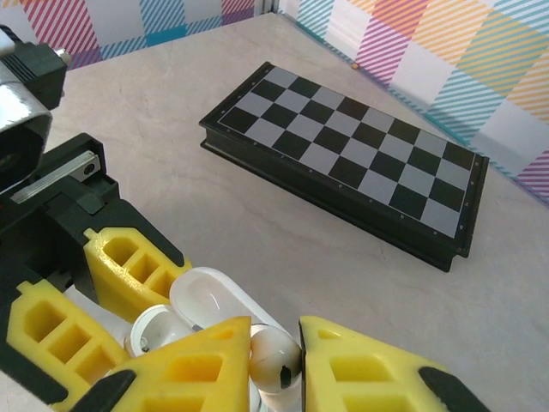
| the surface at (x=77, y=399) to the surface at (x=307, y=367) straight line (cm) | 8.4 |
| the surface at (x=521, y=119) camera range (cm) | 48.2 |
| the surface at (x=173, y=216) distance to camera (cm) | 39.8 |
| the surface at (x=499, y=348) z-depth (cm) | 35.2 |
